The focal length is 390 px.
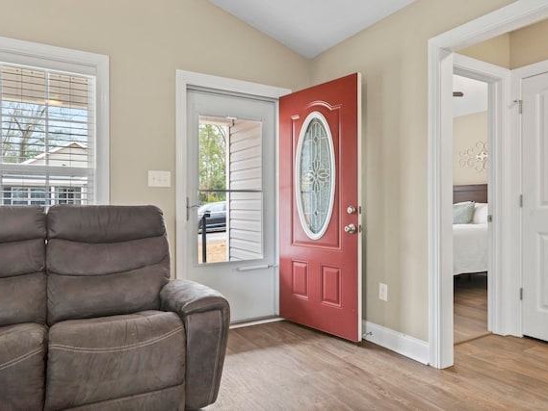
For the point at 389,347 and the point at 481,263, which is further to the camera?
the point at 481,263

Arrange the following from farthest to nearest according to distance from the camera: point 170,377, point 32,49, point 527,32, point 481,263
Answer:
point 481,263 > point 527,32 > point 32,49 > point 170,377

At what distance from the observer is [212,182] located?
3312 mm

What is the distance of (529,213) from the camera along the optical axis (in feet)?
9.99

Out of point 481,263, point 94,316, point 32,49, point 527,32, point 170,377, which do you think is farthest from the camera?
point 481,263

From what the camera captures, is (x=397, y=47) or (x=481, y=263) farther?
(x=481, y=263)

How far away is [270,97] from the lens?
3.50 meters

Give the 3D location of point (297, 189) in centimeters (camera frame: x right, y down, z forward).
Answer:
(20, -14, 332)

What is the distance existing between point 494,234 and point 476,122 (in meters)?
3.54

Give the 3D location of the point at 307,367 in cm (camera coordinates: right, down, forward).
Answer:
(21, 102, 249)

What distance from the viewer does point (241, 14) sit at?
3243 millimetres

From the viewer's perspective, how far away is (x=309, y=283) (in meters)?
3.21

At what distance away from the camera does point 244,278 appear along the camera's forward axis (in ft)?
11.3

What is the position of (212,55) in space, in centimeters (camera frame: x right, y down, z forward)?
(-50, -122, 320)

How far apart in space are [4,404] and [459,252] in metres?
4.26

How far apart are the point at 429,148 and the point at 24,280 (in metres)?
2.48

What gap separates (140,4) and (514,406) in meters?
3.46

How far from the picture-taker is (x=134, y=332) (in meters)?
1.82

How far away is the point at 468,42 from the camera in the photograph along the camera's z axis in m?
2.36

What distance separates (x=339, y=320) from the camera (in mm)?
2946

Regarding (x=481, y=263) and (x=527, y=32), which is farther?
(x=481, y=263)

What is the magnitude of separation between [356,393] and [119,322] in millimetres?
1295

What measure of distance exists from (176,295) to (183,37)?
2.03 m
